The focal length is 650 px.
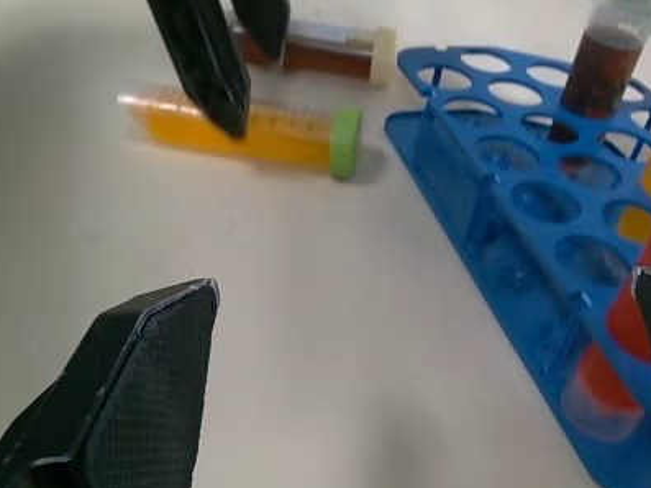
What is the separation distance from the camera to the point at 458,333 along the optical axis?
243 mm

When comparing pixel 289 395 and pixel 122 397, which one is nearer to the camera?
pixel 122 397

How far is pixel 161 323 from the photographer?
81 mm

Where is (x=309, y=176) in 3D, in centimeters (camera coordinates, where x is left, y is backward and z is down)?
(0.7, -31.1, -3.2)

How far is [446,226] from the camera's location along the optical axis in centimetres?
28.8

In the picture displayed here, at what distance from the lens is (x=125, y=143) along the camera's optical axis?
31.4cm

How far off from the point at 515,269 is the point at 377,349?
0.070m

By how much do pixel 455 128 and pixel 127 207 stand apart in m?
0.143

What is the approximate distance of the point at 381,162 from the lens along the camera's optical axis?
12.88 inches

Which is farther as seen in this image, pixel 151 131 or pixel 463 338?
pixel 151 131

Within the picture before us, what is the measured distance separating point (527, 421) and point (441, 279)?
0.073 meters

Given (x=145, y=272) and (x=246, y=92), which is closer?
(x=145, y=272)

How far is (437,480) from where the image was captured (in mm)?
193

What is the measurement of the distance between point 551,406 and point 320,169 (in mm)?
157

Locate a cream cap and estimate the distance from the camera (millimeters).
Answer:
[384,56], 392 millimeters

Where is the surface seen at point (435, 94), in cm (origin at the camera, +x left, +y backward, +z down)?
(-5.1, -30.1, -6.9)

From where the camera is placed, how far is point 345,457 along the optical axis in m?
0.195

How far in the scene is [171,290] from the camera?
95mm
